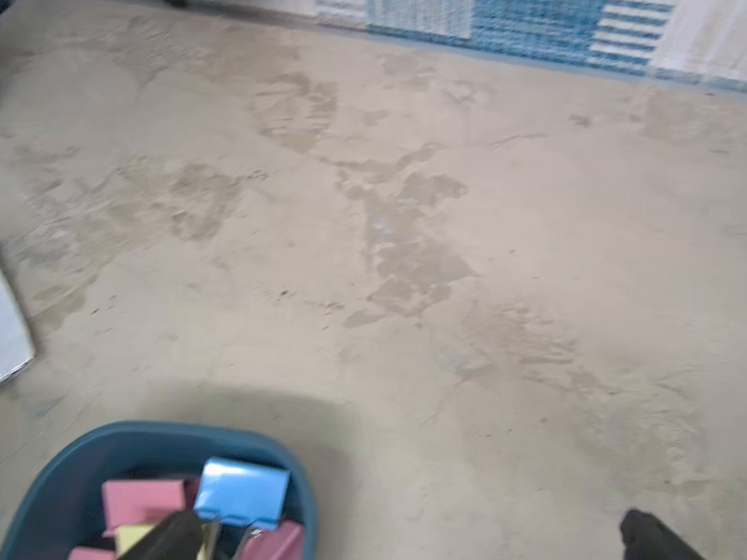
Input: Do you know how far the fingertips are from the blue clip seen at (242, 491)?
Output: 21.6 centimetres
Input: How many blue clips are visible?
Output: There is one blue clip visible.
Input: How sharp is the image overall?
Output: Slightly soft and blurry
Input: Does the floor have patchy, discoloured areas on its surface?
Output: Yes, the floor has several patchy, discoloured areas.
